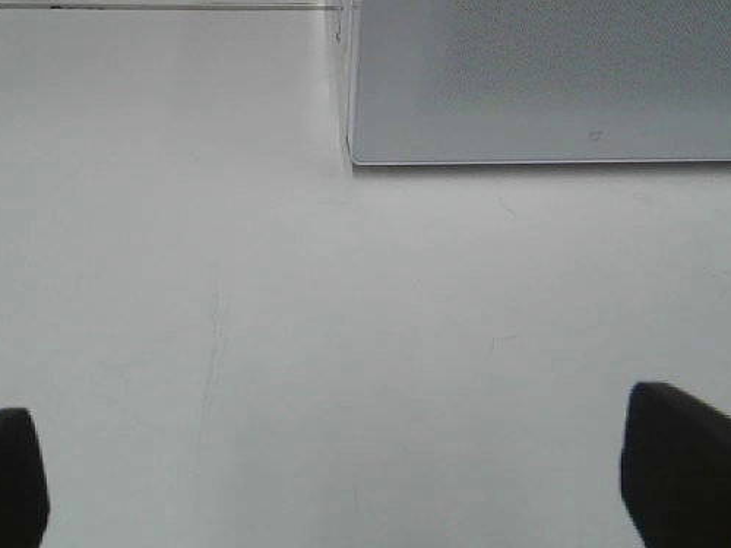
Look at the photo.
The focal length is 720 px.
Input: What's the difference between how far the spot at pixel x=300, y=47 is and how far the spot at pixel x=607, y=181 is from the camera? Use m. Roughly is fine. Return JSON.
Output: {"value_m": 0.11}
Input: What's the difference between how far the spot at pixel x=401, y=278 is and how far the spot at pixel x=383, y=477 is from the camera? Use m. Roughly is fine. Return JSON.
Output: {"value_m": 0.09}
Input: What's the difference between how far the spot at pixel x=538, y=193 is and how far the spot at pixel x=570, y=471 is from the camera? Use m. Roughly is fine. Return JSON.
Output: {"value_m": 0.14}
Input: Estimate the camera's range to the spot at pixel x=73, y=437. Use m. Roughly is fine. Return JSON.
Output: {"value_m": 0.40}
